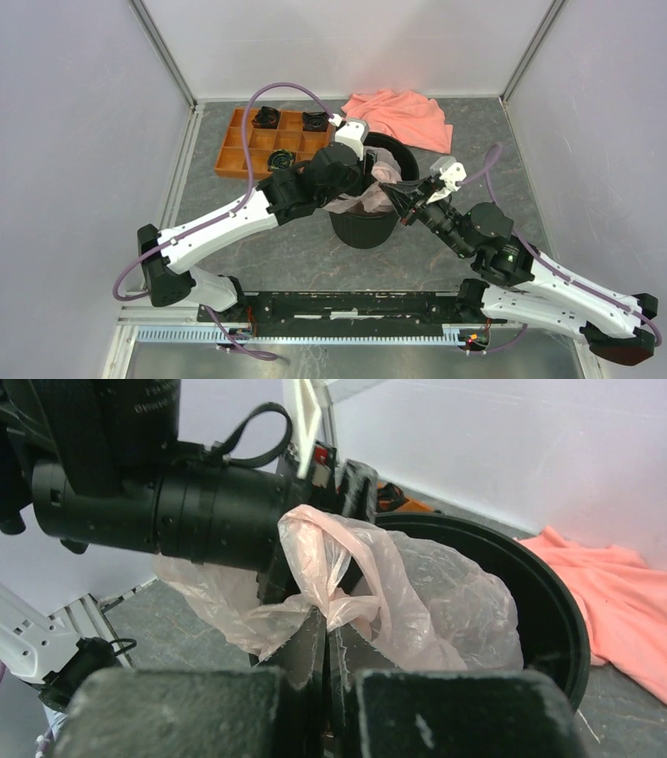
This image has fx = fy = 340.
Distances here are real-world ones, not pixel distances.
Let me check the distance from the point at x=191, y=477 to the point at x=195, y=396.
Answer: 26.4 inches
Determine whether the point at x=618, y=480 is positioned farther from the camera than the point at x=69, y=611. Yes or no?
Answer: no
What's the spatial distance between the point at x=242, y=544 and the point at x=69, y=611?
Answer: 28.9 inches
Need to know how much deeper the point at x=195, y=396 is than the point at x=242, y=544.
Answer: 21.3 inches
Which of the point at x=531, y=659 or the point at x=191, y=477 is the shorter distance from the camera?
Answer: the point at x=191, y=477
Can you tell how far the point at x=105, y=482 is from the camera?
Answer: 5.5 inches
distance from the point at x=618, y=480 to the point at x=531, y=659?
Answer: 18.9 inches
